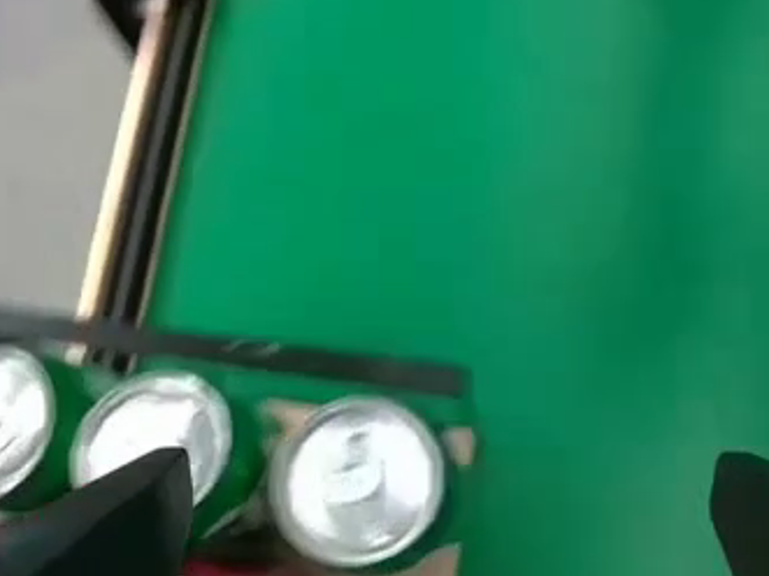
Operator: Hey, is the green felt seen at <561, 159> at most 18 cm away from the gripper's fingertips if you measure in a straight line? Return JSON.
Robot: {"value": false}
Operator: Which way, closer to the camera or farther from it, must the green Sprite can seen at <361, 502> be carried to arrive at the green felt seen at <561, 159>? Return JSON.
Robot: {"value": "farther"}
Operator: Can you say whether moving the gripper left would take it toward the green canned beverage seen at <10, 402>? Return JSON.
Robot: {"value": true}
Operator: I'm trying to figure out the layout here. Is the green Sprite can seen at <361, 502> on the left or the right of the green felt seen at <561, 159> in the photo? Return JSON.
Robot: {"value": "left"}
Operator: The green felt seen at <561, 159> is where the green canned beverage seen at <10, 402> needs to go. Does it have to move closer to the camera or farther from the camera? Return JSON.
Robot: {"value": "farther"}
